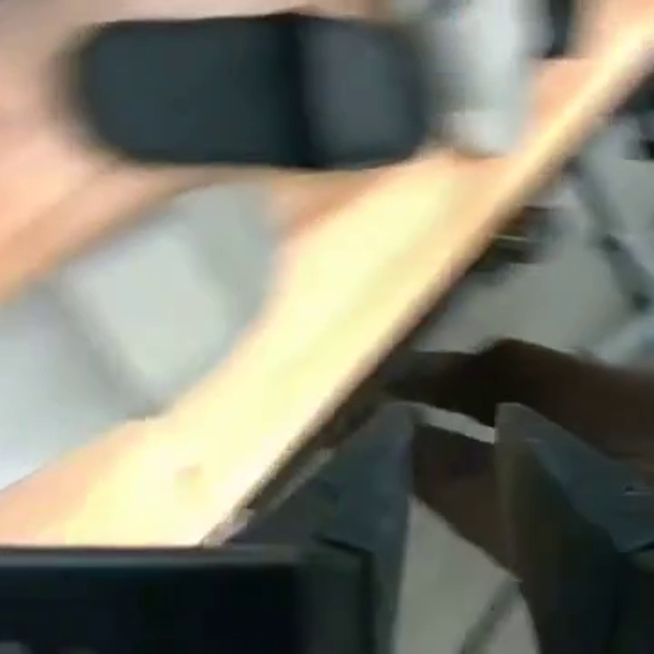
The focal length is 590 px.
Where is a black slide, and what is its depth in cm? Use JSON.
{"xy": [280, 89], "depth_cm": 35.4}
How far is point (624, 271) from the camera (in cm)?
197.3
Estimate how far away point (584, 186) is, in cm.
178.6
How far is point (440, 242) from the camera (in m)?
0.486
